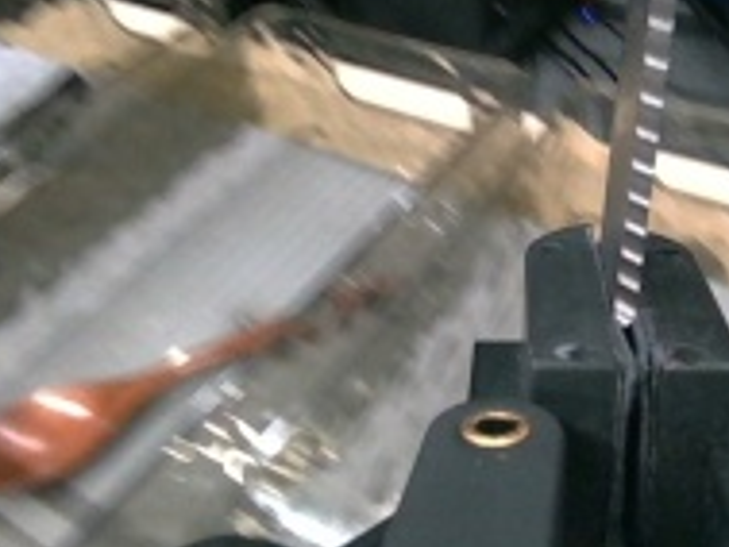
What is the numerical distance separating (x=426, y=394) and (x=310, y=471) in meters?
0.051

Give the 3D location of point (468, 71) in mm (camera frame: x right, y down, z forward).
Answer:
(48, -92, 377)

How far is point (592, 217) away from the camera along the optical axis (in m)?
0.386

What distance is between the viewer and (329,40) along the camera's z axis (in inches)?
16.80

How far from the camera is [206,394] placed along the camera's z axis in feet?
1.193

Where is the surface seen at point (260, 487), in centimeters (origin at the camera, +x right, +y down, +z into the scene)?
(-3.4, 7.3, 30.2)

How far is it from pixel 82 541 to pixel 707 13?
1.588m

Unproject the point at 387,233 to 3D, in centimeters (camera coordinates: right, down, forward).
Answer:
(0.9, -1.5, 30.4)

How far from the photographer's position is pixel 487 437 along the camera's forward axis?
0.068m

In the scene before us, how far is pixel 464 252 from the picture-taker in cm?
33.8

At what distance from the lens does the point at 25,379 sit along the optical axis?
1.289ft

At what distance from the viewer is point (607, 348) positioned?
0.251 feet

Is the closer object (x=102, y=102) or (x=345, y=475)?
(x=345, y=475)

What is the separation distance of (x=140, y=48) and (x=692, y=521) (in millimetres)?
525

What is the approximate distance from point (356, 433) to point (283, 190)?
163mm

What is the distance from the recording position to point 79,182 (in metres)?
0.413

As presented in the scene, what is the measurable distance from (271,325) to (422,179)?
0.346 ft

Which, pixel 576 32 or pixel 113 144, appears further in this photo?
pixel 576 32

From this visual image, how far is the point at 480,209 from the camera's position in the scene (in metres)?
0.334

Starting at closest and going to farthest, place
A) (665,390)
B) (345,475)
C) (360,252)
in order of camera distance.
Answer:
(665,390) → (360,252) → (345,475)

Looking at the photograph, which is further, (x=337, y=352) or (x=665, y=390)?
(x=337, y=352)

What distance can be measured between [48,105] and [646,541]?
0.548 metres

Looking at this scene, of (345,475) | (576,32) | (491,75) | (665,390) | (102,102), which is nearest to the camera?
(665,390)
